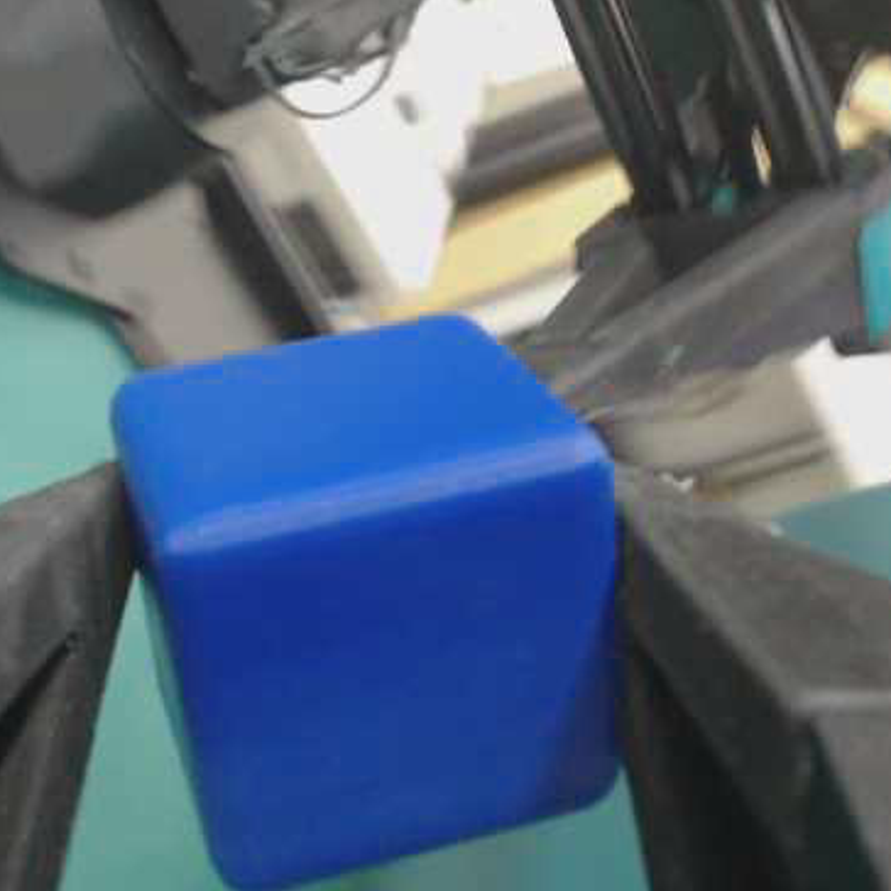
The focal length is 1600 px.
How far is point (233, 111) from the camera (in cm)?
62.4
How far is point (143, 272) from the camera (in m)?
0.664
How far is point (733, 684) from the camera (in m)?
0.107
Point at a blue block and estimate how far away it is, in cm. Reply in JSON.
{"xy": [375, 510], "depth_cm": 12.6}
